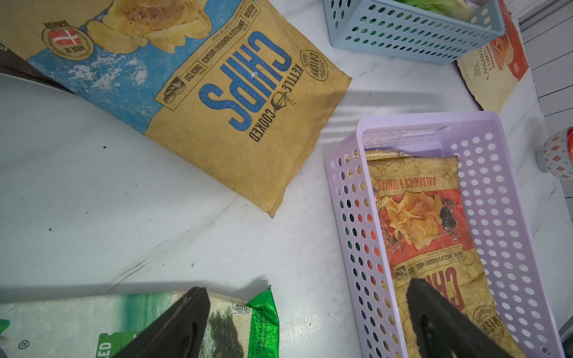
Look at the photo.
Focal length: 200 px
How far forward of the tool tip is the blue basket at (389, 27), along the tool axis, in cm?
Roughly 25.5 cm ahead of the tips.
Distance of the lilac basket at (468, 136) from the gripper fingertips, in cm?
Around 35.3 cm, I'd say.
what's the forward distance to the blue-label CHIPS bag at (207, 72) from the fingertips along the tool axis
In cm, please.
Approx. 15.8 cm.
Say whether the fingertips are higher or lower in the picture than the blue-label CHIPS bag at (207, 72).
In the picture, the fingertips appear lower than the blue-label CHIPS bag at (207, 72).
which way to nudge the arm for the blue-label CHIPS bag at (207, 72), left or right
Going by the photo, left.
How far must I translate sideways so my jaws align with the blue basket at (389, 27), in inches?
That's 4.8 in right.
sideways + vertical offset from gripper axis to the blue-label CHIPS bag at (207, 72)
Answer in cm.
It's 8.6 cm left and 8.7 cm up in the gripper's frame.
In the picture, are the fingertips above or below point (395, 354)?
The fingertips appear above point (395, 354) in the picture.
